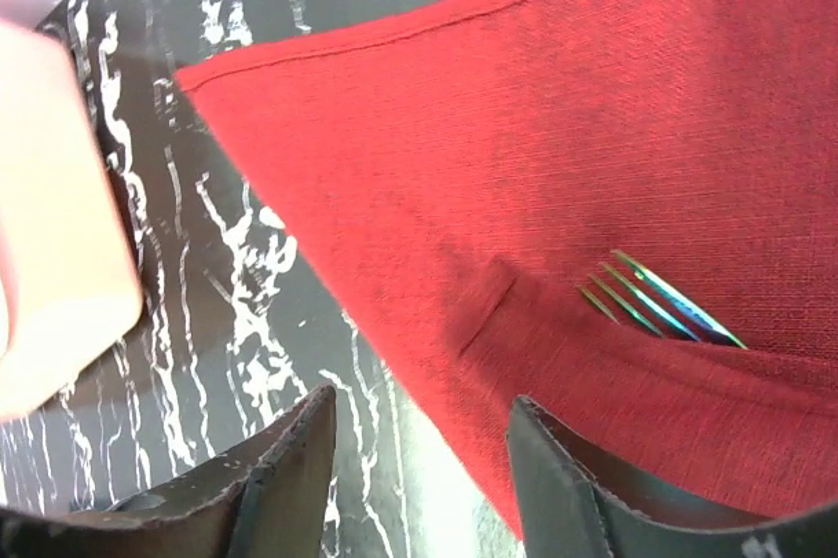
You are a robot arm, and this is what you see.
> Is the fork near (709, 326) left or right of the robot hand? Return JSON.
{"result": "right"}
> Give me the depth of the fork near (709, 326). I need it in metres. Return JSON.
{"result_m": 0.157}
